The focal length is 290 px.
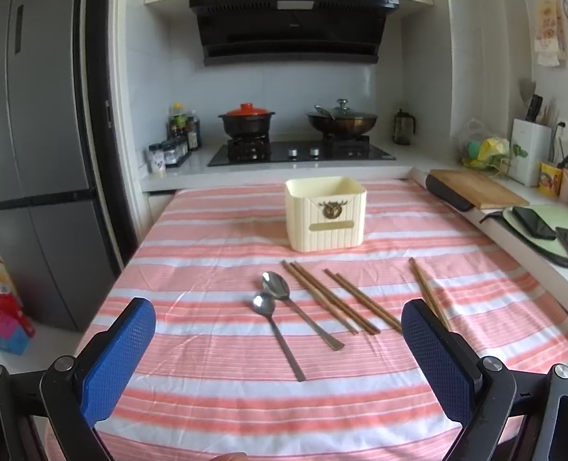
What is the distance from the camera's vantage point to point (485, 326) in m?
0.382

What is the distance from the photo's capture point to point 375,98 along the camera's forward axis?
4.735ft

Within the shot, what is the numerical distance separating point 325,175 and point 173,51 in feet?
3.516

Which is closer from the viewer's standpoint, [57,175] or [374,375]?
[374,375]

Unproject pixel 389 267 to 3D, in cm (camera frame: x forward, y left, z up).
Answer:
(55.7, -21.2, -7.5)

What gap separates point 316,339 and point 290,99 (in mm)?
1331

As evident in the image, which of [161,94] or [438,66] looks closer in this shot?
[438,66]

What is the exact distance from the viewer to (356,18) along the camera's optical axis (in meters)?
1.080

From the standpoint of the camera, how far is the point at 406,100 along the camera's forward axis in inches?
55.04

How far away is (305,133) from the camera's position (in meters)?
1.514

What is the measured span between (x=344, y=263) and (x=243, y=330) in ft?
0.836

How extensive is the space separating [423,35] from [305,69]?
2.143 ft

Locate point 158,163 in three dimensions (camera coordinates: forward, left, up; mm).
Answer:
(1021, 477, 254)

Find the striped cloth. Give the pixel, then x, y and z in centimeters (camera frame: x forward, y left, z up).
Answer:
(204,382), at (33.2, 10.2, -19.8)

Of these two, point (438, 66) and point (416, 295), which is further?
point (438, 66)

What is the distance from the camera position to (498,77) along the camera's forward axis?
849mm

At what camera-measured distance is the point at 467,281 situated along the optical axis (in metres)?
0.491

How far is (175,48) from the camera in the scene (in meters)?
1.249
